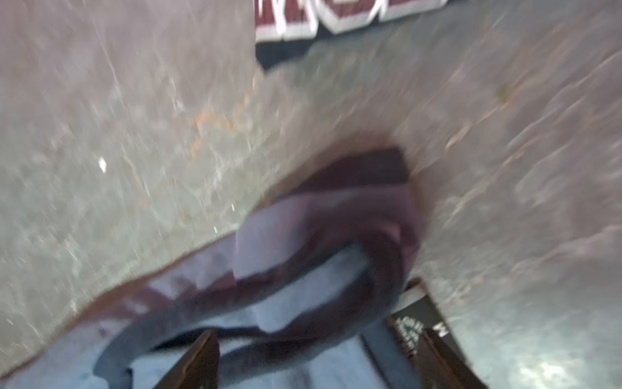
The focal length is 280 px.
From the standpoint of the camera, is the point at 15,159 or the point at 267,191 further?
the point at 15,159

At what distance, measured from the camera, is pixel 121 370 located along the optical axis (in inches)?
6.99

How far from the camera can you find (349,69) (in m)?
0.144

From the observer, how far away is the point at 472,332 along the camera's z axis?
0.124 metres

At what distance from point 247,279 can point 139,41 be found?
0.174 m

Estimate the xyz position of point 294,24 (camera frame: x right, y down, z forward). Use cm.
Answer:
(-0.7, -6.6, 11.5)

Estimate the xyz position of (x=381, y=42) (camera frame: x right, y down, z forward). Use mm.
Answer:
(35, -71, 138)

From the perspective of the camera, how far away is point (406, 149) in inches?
5.27

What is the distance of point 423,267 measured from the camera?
13.1cm

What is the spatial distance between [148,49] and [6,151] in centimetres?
18.5

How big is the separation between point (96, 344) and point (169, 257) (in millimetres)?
59

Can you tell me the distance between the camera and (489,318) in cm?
12.2

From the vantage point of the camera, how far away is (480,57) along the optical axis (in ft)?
0.402

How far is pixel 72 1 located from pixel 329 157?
0.252 m

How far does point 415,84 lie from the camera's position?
0.434ft

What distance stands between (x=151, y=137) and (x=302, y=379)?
171 mm

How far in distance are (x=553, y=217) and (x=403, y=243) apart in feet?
0.196

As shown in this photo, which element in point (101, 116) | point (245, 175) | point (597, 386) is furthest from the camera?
point (101, 116)

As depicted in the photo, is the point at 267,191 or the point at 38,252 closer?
the point at 267,191

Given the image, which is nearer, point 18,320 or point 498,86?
point 498,86

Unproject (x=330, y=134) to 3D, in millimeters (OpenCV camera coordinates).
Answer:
(10, -30, 147)

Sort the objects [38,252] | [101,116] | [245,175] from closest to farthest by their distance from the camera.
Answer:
[245,175] < [101,116] < [38,252]

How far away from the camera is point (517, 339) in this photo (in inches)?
4.64
